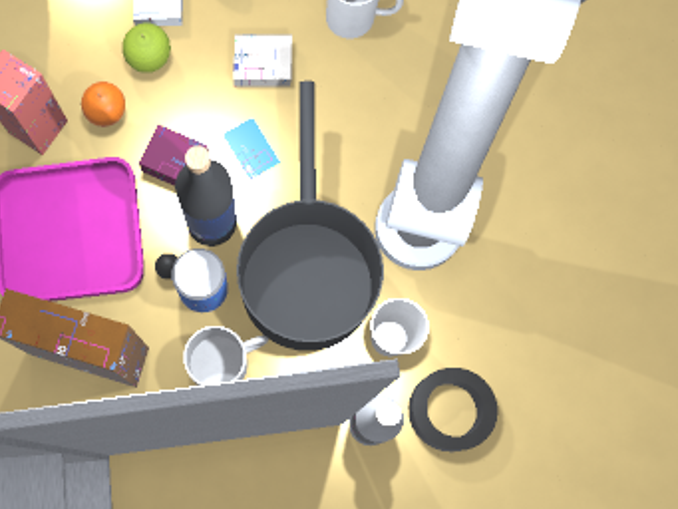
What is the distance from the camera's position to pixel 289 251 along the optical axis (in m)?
1.47

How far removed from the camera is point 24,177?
57.73 inches

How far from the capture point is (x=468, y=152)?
119.2 cm

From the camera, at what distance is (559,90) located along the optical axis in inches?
61.30

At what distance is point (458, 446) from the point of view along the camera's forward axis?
54.16 inches

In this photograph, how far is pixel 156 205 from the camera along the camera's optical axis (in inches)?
58.01

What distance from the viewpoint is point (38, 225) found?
1.45m

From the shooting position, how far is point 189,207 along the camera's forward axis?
4.201 ft

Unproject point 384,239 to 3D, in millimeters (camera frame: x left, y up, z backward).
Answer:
(-62, 21, -1449)

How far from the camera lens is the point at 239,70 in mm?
1502

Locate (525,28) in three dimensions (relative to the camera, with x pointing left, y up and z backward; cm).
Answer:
(-17.6, 21.8, -99.9)
